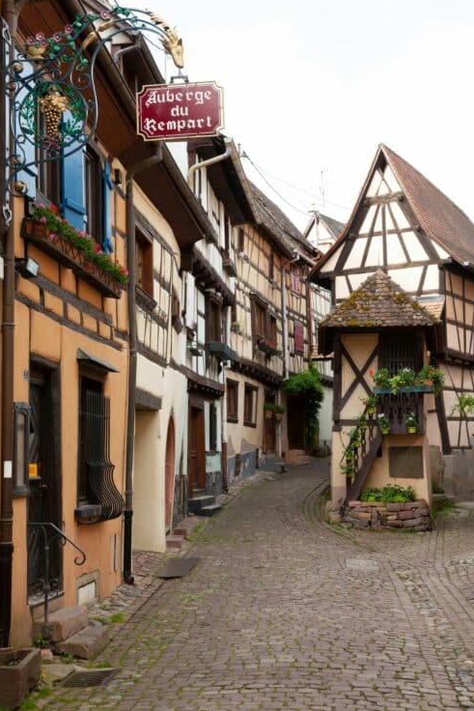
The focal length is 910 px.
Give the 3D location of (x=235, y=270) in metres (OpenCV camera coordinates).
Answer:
(-0.05, -2.14, 23.10)

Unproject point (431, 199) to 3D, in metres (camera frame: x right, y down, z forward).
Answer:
(5.39, -4.33, 25.27)

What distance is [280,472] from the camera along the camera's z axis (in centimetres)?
2648

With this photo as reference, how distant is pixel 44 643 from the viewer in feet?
24.4

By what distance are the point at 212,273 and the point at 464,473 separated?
7.69 m

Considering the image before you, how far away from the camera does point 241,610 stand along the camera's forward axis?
949cm

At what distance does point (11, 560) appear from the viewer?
21.9 ft

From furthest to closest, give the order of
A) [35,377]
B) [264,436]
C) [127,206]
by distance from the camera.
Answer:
[264,436] > [127,206] > [35,377]

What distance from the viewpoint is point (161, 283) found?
47.0 feet

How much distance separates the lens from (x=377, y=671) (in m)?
6.77

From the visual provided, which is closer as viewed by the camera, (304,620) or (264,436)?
(304,620)

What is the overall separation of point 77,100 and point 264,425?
67.6 feet

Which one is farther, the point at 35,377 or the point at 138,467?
the point at 138,467

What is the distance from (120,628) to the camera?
29.1ft

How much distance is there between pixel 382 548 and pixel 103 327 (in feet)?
23.0

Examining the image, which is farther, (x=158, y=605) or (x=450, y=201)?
(x=450, y=201)

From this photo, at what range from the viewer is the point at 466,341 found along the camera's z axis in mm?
22966

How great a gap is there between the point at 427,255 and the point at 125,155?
11855 millimetres

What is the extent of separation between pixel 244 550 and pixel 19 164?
8.42 metres

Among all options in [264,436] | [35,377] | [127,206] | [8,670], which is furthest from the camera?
[264,436]

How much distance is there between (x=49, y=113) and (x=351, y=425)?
42.4 ft

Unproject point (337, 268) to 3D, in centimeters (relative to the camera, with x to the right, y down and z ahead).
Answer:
(250, -217, 2266)

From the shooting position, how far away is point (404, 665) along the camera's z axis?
705cm
